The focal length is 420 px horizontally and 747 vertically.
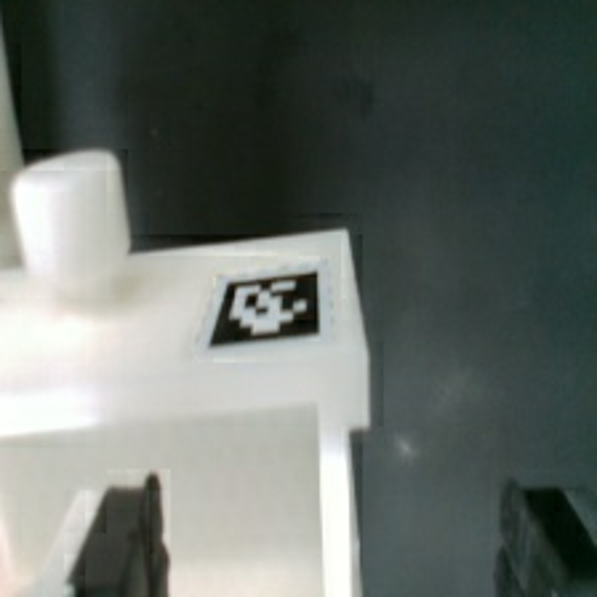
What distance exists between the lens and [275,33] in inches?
5.66

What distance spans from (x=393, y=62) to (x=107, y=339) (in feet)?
0.351

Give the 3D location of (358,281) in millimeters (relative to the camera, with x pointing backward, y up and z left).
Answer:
(-161, 3, -21)

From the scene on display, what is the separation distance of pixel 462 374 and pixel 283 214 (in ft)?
0.262

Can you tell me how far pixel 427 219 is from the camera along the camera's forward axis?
0.512 feet

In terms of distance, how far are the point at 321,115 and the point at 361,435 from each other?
0.076m

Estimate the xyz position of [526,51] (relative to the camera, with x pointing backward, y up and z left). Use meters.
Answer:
(-0.143, 0.046, -0.076)

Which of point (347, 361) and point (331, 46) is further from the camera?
point (331, 46)

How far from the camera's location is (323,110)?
149mm

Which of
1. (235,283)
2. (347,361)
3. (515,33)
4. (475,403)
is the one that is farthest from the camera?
(475,403)

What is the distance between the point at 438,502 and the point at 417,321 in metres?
0.049

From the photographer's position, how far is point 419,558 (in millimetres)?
187

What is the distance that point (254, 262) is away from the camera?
0.319 feet

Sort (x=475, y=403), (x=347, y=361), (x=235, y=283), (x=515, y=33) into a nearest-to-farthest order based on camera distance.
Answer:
1. (x=347, y=361)
2. (x=235, y=283)
3. (x=515, y=33)
4. (x=475, y=403)

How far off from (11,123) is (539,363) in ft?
0.668

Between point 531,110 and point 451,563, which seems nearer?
point 531,110

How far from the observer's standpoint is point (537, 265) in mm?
159

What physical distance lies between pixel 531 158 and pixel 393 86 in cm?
5.2

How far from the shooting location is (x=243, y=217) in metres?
0.157

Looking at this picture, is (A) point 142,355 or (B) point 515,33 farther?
(B) point 515,33

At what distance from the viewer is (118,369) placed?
0.070 metres

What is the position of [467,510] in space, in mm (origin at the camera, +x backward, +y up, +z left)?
(-182, -52, -71)

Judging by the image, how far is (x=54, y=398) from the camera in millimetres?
67
